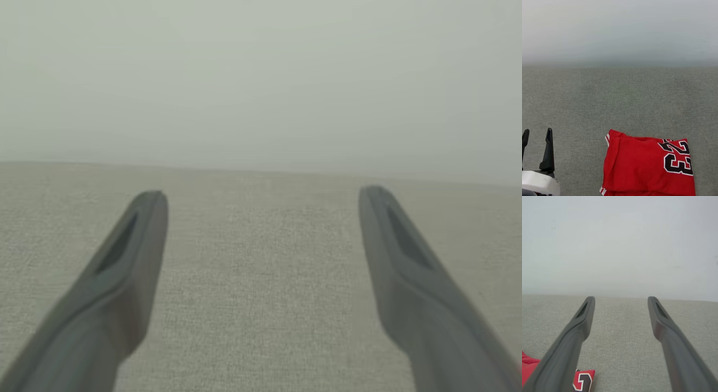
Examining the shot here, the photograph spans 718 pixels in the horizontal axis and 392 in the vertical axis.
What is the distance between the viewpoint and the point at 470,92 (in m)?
0.651

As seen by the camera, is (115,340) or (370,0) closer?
(115,340)

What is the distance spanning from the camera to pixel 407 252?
0.087m

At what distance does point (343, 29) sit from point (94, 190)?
36.4cm

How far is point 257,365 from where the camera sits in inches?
11.69

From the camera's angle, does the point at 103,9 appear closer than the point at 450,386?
No

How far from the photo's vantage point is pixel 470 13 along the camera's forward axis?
0.596 metres

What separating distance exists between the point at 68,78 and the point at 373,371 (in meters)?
0.565

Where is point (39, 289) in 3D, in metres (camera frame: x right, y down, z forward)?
(-0.152, 0.064, 0.347)

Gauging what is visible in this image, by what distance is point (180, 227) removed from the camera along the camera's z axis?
1.366ft

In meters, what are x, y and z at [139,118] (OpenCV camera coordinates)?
(-0.172, -0.111, 0.692)

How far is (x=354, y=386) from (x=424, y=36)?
1.586 feet

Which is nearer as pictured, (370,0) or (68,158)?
(370,0)

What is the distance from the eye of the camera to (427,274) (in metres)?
0.079

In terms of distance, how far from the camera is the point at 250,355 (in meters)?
0.304

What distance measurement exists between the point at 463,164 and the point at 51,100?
1.964 feet

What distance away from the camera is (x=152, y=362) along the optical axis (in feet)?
0.971

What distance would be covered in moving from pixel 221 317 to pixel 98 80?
1.500ft

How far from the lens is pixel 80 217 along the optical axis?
0.429 meters

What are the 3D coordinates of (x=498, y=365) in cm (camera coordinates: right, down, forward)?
(3.2, 2.3, 6.6)

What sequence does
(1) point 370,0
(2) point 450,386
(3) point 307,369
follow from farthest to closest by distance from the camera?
1. (1) point 370,0
2. (3) point 307,369
3. (2) point 450,386

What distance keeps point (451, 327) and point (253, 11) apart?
1.946 feet

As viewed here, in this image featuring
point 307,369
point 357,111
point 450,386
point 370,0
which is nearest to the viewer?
point 450,386
